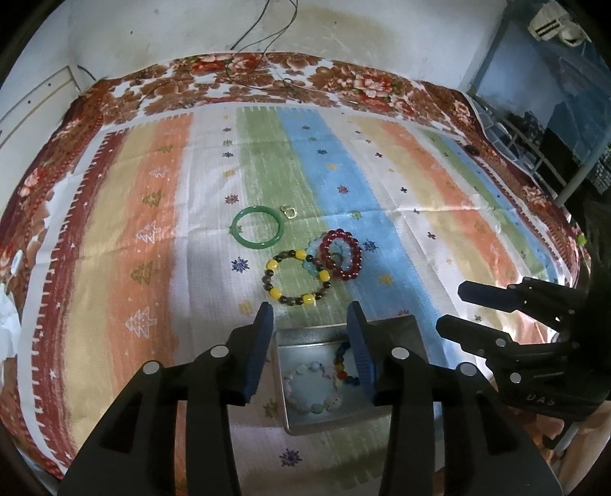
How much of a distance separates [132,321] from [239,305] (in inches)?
5.36

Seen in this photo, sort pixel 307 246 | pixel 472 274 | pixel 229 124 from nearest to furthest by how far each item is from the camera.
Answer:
pixel 307 246
pixel 472 274
pixel 229 124

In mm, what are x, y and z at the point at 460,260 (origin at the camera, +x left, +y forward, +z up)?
(-278, 370, -16)

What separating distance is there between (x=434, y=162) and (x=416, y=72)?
777mm

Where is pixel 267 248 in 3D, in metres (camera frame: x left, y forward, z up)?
(0.056, 0.309, 0.005)

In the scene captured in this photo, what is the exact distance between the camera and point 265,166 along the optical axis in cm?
39.9

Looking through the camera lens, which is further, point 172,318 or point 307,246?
point 307,246

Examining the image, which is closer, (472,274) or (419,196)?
(472,274)

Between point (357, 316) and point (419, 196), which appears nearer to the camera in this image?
point (357, 316)

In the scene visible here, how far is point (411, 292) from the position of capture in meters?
0.311

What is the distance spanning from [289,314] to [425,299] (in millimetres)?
194

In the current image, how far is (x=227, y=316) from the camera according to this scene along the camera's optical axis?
0.246 meters

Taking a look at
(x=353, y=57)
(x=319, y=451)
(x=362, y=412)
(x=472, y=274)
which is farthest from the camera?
(x=353, y=57)

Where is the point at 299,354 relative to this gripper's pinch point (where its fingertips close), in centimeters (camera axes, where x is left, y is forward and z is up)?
(1.0, 10.6, -7.6)

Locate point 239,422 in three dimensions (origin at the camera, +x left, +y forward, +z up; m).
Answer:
(0.070, 0.181, -0.170)

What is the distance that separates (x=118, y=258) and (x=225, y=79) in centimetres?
71.5

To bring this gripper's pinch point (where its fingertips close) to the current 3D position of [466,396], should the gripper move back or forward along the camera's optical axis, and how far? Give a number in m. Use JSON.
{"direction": "back", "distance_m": 0.079}

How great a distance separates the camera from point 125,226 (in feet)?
0.902

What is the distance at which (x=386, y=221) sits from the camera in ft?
1.246

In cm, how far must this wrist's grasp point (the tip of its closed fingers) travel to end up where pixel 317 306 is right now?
15.2

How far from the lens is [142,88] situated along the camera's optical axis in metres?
0.506

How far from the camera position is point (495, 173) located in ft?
2.283

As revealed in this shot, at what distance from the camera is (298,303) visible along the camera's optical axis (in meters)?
0.275

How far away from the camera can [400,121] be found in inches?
27.45

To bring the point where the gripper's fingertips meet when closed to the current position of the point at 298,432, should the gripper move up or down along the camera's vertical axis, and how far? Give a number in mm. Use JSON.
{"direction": "down", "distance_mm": 103}

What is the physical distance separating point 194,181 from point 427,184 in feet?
1.605

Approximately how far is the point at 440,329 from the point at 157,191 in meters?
0.417
